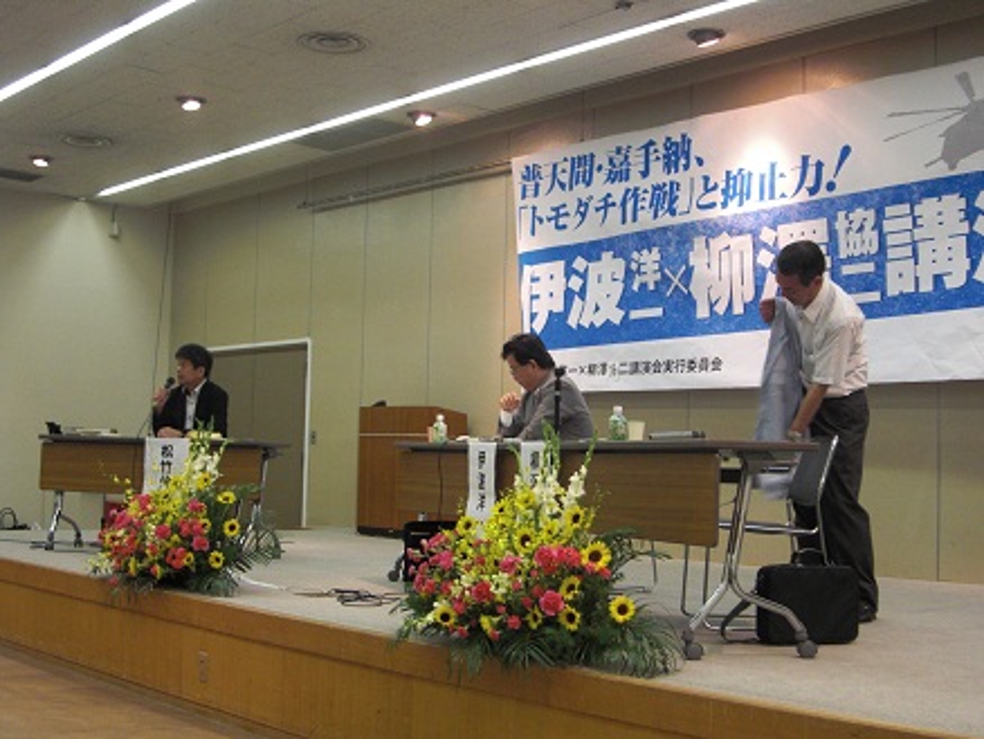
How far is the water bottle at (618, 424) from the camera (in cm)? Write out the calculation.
Opposite edges: (618, 405), (618, 440)
Physical span ≈ 13.8 cm
Apparent span = 440 - 405 = 35 px
Focal length ≈ 1310 px
Distance = focal length × physical span / apparent span = 1310 × 13.8 / 35 = 516.5 cm
